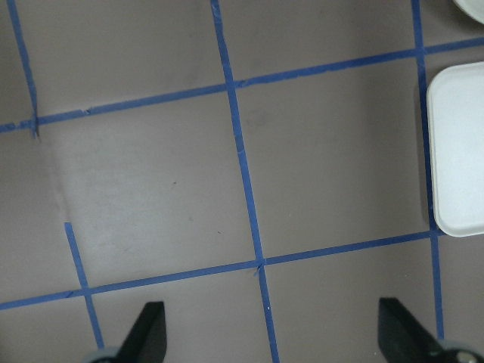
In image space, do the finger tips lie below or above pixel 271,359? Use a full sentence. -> In the frame, the finger tips are above pixel 271,359.
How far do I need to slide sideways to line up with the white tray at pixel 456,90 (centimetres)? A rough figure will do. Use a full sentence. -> With respect to the gripper tips, the lateral displacement of the white tray at pixel 456,90 is 26 centimetres to the right.
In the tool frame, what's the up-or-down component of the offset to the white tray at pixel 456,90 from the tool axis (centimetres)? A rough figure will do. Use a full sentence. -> On the wrist cam picture, the white tray at pixel 456,90 is away from where the fingers aim, vertically, by 15 centimetres up.
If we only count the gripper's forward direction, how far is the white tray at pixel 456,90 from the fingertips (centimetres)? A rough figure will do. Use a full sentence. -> For the fingertips to be even with the white tray at pixel 456,90, the arm must advance 29 centimetres.
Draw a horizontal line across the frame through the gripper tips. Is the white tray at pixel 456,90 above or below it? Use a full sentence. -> In the frame, the white tray at pixel 456,90 is above the gripper tips.
